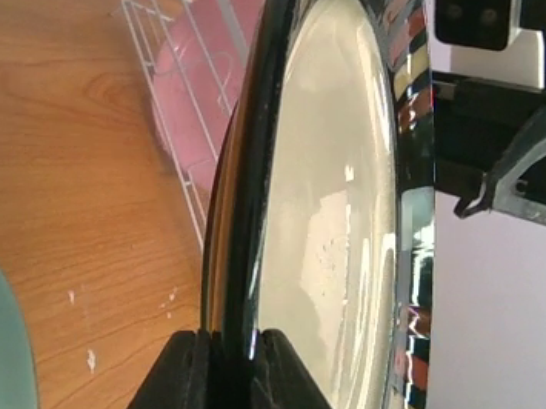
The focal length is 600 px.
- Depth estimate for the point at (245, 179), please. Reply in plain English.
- Around 8.5 cm.
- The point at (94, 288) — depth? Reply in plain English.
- 36.9 cm, roughly.
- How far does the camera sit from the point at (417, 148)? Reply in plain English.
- 25.2 cm.
